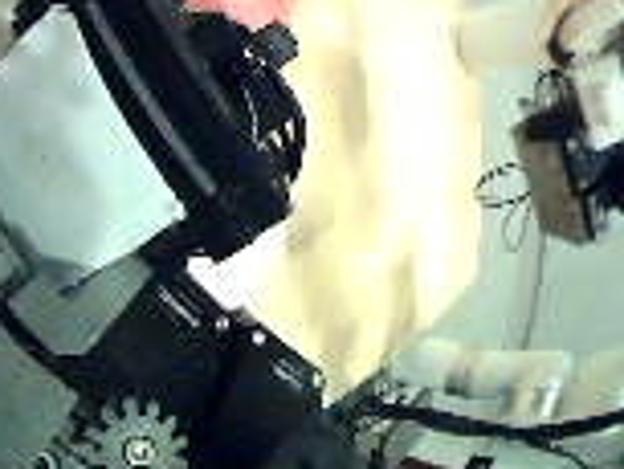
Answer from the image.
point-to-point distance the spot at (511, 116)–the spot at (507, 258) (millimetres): 565
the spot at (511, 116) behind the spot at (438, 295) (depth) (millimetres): 408
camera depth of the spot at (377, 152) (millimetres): 373
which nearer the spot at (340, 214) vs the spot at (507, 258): spot at (340, 214)
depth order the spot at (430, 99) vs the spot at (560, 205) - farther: spot at (430, 99)
